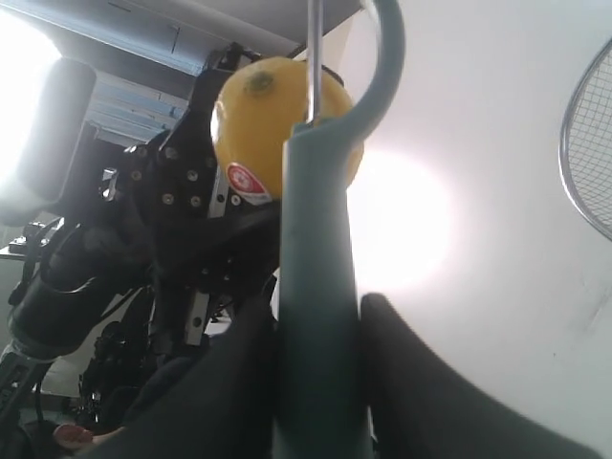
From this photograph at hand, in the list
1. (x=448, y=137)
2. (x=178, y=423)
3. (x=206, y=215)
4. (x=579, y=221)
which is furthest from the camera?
(x=448, y=137)

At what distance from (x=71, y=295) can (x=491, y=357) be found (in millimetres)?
379

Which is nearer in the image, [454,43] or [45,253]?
[45,253]

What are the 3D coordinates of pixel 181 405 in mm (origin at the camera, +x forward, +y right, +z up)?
(69, -18, -29)

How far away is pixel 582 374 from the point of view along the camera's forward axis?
378 millimetres

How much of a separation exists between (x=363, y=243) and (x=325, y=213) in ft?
2.146

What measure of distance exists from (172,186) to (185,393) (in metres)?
0.165

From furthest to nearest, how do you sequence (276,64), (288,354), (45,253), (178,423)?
(45,253) → (276,64) → (288,354) → (178,423)

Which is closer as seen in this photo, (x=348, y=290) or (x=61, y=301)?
(x=348, y=290)

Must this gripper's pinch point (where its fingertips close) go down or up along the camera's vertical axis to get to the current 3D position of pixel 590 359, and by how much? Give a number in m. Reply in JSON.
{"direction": "down", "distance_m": 0.085}

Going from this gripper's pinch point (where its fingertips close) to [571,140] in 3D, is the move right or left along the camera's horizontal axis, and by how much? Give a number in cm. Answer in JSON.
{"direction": "right", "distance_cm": 22.1}

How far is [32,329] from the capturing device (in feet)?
1.128

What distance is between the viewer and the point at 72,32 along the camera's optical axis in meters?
3.448

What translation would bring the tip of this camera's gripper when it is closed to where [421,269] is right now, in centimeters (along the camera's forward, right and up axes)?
(48.4, 14.7, -4.3)

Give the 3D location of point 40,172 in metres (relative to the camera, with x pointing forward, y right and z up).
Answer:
(0.226, -0.126, 0.017)

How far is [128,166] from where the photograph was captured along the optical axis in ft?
0.791

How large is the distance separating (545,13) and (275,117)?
0.511 metres

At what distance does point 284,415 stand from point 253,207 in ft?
0.318

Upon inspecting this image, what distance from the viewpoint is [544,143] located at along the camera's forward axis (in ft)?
1.595

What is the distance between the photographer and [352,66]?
103.4 centimetres

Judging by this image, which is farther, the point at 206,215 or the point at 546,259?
the point at 546,259

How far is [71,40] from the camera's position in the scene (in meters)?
3.499

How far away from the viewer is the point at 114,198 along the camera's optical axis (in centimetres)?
25.4

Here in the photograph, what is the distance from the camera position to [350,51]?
3.521 feet

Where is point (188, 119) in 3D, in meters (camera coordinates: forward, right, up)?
(0.234, -0.058, 0.045)

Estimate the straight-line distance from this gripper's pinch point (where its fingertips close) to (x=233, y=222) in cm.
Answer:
8.4

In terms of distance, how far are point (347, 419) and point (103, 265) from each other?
0.260 metres
